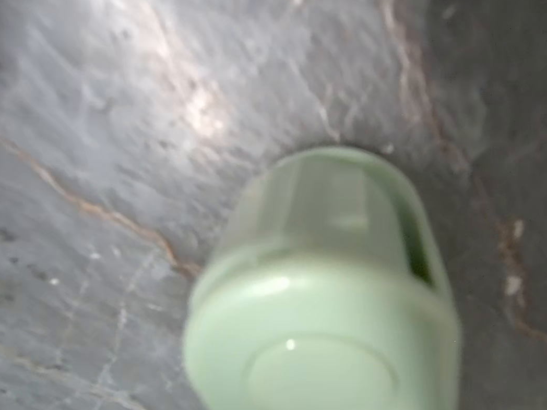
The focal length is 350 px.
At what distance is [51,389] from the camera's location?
0.091 metres

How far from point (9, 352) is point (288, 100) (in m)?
0.082

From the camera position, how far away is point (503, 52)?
0.139 feet

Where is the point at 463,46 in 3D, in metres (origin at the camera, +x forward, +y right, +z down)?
(0.043, 0.024, -0.019)

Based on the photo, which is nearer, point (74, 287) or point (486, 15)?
point (486, 15)

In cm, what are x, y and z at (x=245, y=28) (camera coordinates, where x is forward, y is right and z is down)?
(4.8, -0.3, -2.0)

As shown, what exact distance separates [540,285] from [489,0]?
0.046m

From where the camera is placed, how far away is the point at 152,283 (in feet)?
0.229

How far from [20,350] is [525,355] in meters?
0.110

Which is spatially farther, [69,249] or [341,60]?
[69,249]

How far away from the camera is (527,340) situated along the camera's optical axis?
62mm

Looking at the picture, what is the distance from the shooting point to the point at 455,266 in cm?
5.7

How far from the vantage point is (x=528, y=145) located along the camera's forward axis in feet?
0.152

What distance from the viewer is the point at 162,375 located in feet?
0.272

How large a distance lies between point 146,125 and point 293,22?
2.5 centimetres

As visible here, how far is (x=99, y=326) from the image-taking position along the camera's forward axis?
78 mm

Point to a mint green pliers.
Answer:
(322,309)
